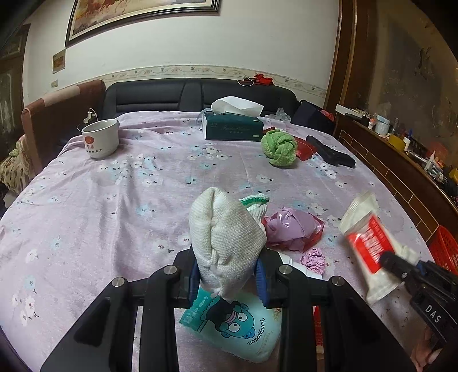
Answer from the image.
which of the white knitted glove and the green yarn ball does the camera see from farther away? green yarn ball
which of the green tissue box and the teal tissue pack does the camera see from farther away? green tissue box
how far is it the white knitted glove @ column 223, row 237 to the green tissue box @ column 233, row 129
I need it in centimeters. 36.3
